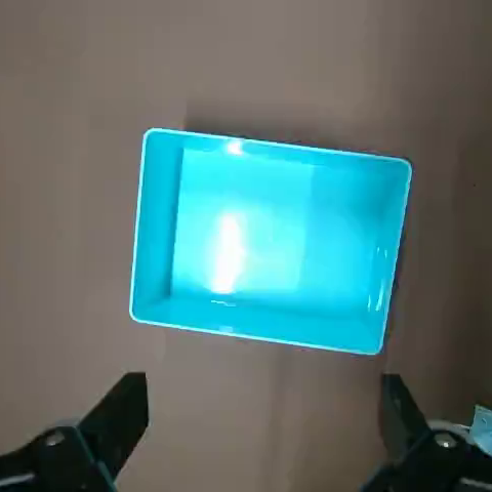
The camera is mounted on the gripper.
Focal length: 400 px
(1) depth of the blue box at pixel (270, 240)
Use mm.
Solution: around 576 millimetres
